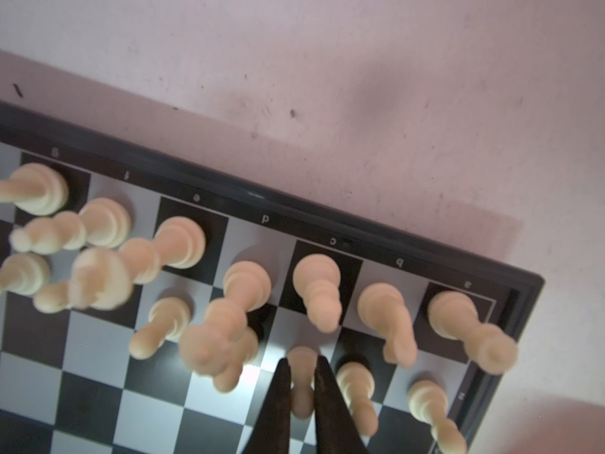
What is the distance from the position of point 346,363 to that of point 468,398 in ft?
0.179

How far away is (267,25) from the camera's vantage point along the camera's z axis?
106 millimetres

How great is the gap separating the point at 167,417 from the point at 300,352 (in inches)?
2.66

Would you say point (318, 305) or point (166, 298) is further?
point (166, 298)

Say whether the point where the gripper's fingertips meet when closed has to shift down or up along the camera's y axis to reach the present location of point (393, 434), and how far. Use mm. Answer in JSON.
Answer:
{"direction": "down", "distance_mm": 36}

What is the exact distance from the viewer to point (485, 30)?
105mm

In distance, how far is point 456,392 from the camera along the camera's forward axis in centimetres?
10.9

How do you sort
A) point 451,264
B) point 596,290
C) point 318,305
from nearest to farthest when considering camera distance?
1. point 318,305
2. point 451,264
3. point 596,290

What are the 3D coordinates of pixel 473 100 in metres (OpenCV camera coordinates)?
(0.073, -0.051, 0.109)

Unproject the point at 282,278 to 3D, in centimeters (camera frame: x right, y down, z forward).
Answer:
(-0.8, 1.9, 10.2)

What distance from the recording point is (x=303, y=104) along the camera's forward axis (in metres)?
0.110

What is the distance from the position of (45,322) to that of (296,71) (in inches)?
5.74

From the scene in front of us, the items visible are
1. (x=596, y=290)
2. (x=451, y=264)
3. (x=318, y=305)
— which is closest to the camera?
(x=318, y=305)

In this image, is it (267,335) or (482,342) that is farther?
(267,335)

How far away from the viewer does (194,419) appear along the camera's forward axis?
11.3 cm

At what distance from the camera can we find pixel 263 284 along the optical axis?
0.093 meters

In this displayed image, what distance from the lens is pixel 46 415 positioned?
11.4 cm

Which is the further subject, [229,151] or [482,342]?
[229,151]

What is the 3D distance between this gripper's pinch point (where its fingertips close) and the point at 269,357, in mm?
18

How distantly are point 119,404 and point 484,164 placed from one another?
0.624 feet

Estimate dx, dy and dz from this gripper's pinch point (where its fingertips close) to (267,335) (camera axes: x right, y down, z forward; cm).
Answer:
(-1.3, -0.8, 1.1)

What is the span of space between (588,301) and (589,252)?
0.023 m

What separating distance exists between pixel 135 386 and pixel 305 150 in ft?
0.401

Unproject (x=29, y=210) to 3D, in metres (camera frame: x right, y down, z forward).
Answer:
(-0.100, -0.006, 0.092)

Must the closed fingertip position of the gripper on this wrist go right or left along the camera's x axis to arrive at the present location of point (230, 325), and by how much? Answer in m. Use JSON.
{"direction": "left", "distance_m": 0.017}

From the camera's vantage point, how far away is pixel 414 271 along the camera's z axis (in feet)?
0.331

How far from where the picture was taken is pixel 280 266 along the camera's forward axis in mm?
101
